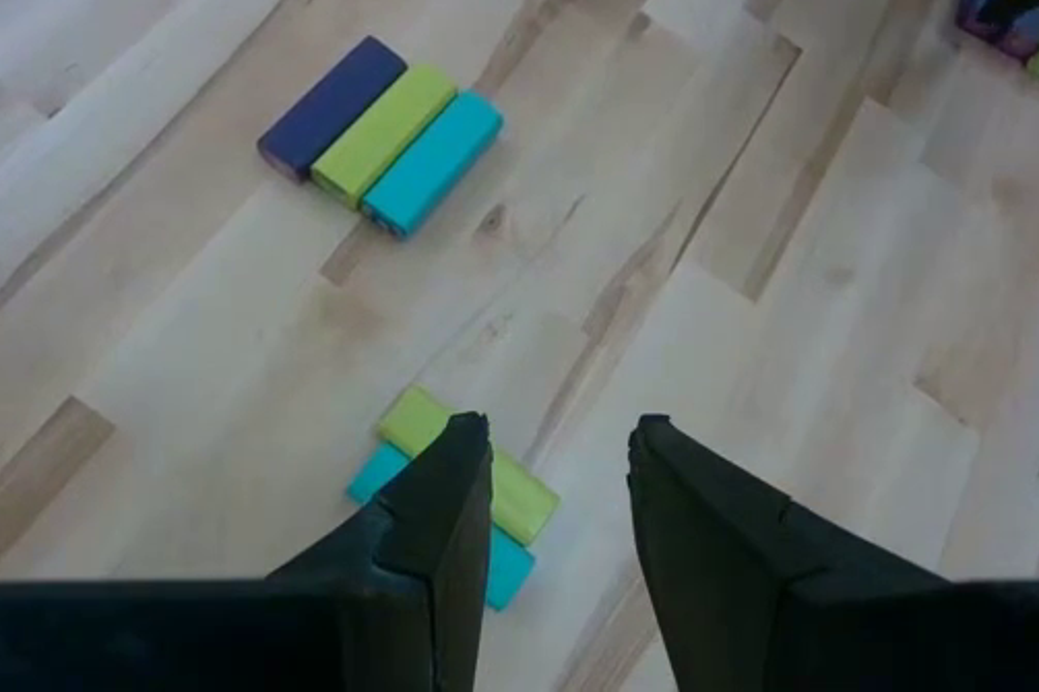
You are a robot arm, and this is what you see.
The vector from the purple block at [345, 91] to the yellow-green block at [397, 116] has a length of 0.026 meters.
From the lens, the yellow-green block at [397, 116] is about 0.301 meters away.
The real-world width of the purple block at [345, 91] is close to 0.025 meters.
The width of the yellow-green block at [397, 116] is 0.023 meters.
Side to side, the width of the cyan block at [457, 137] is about 0.027 meters.
